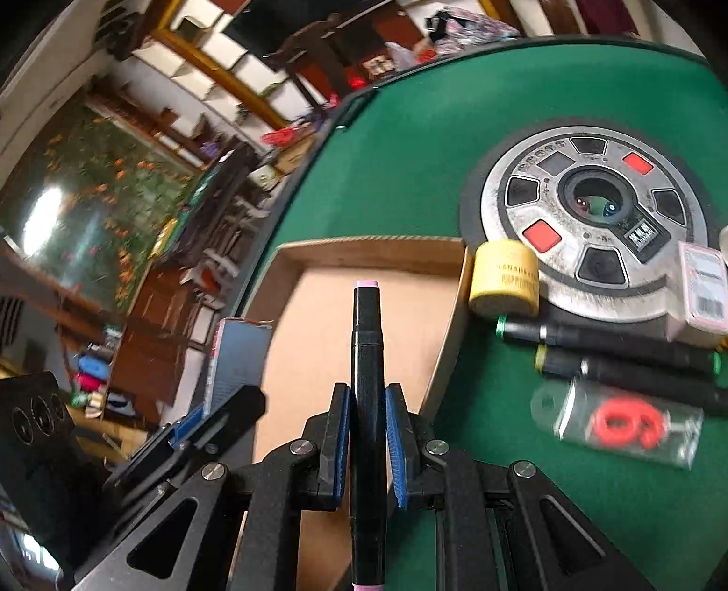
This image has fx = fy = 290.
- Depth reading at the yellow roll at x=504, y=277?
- About 12.6 cm
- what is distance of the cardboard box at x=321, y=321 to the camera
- About 24.2 cm
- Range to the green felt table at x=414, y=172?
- About 26.6 cm
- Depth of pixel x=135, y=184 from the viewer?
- About 205.8 cm
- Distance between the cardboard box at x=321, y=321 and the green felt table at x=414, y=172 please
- About 17.2 cm
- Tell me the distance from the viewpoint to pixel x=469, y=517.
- About 4.6 cm
